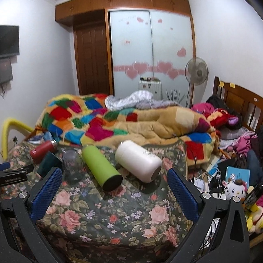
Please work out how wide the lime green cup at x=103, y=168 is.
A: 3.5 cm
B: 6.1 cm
B: 6.1 cm
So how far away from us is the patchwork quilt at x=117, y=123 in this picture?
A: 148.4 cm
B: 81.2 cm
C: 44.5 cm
B: 81.2 cm
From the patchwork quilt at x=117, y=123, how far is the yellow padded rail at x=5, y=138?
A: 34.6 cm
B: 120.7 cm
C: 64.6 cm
B: 120.7 cm
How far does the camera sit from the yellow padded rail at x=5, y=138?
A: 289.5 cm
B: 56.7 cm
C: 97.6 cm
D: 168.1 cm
C: 97.6 cm
